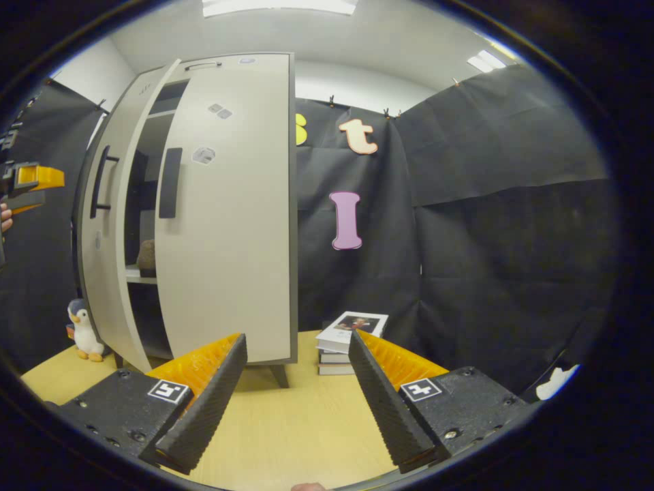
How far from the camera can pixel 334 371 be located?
49.3 cm

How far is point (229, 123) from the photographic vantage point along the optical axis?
0.34 meters

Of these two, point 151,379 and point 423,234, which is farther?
point 423,234

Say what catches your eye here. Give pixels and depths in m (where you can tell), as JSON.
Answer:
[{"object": "dark shoe", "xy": [147, 258], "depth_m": 0.309}, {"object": "shoe cabinet", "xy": [227, 238], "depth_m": 0.353}, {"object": "toy penguin", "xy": [84, 331]}]

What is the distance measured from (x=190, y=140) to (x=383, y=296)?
1089mm

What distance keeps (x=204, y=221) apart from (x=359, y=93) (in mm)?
1515

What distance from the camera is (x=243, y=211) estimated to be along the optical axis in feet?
1.20

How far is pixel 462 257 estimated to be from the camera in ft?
3.00

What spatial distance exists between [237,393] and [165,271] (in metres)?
0.35

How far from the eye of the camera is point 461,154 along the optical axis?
0.81 metres

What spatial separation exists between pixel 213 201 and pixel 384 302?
1.00 meters

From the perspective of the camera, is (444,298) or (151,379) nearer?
(151,379)

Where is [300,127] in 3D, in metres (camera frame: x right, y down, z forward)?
(-0.112, -0.707, 0.996)

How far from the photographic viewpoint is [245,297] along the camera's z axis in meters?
0.37

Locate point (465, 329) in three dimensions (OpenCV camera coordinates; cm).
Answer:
(72.2, 45.7, 85.9)

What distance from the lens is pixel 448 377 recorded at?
7.2cm

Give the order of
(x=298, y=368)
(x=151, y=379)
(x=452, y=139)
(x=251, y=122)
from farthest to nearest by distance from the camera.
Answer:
(x=452, y=139), (x=298, y=368), (x=251, y=122), (x=151, y=379)

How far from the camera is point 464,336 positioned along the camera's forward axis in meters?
0.85
